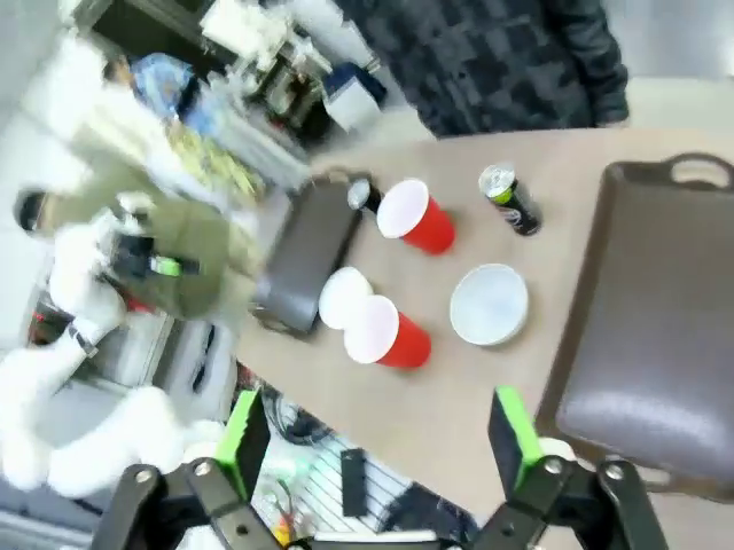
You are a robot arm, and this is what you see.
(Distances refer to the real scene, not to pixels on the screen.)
What's the as-the-crow-flies distance from the spot at <184, 29> to the spot at <621, 516>? Answer in a sentence.
Answer:
The spot at <184, 29> and the spot at <621, 516> are 4.482 metres apart.
Estimate how far from the lens the spot at <576, 400> is. Answer in a sentence.
Answer:
The spot at <576, 400> has a depth from the camera of 0.448 metres.
Is it more than 0.05 metres from the camera to the spot at <621, 516>? (yes/no)
Answer:
yes
